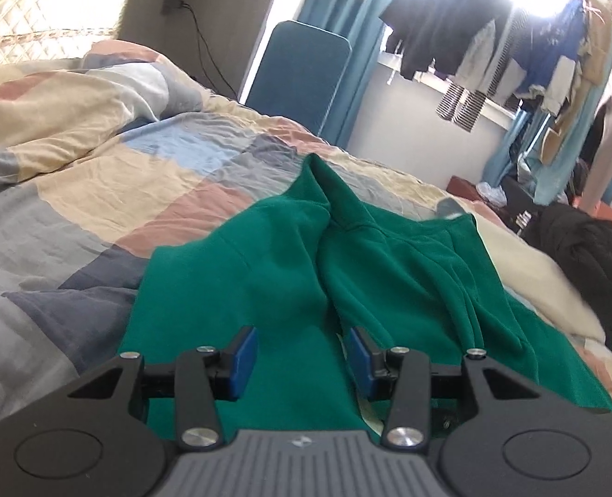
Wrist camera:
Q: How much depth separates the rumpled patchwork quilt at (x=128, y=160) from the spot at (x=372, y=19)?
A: 1.675 m
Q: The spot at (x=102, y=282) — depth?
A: 0.290 m
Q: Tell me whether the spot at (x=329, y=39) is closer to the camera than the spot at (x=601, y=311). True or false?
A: false
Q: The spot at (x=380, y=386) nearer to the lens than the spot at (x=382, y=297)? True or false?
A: true
